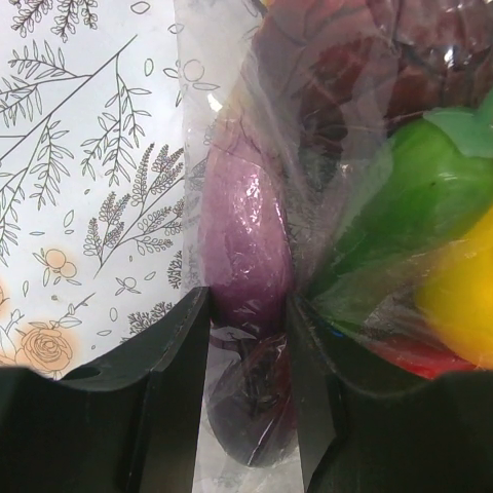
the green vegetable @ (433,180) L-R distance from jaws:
5 centimetres to the right
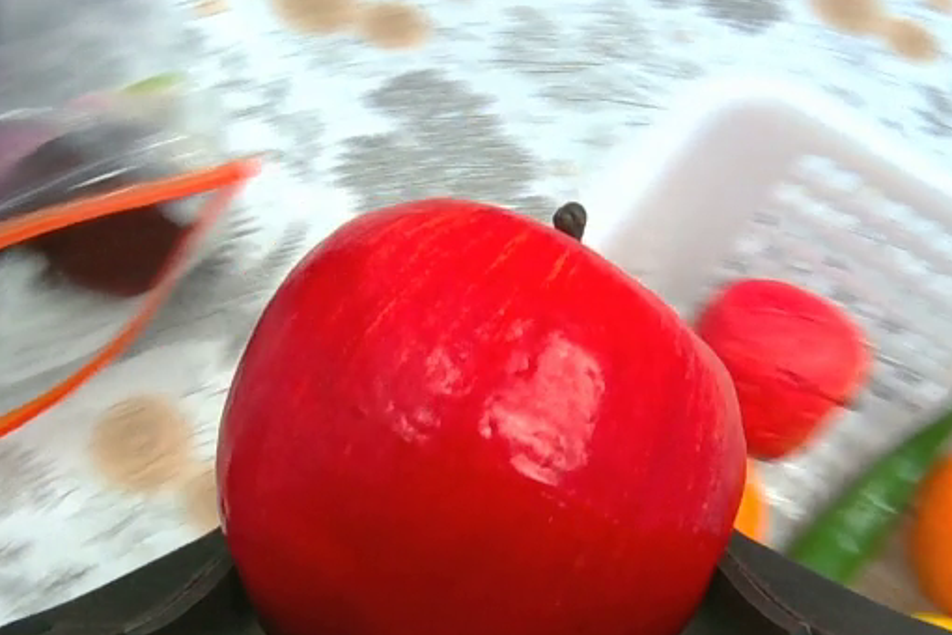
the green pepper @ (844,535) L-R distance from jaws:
14 centimetres to the right
